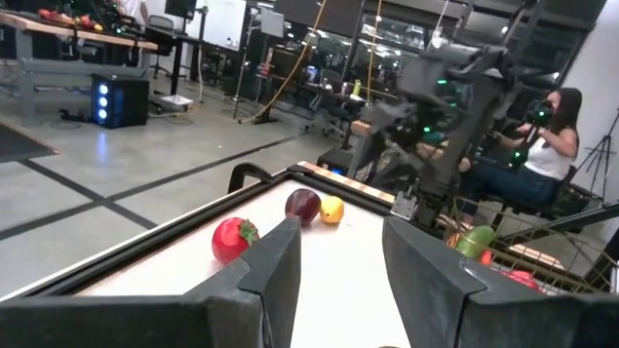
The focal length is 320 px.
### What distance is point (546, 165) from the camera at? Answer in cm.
183.9 centimeters

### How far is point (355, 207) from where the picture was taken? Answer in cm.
78.0 centimeters

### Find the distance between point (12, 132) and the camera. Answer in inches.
94.7 inches

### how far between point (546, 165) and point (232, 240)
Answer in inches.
81.6 inches

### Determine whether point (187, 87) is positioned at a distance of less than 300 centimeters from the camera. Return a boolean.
False

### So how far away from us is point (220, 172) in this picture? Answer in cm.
270.6 centimeters

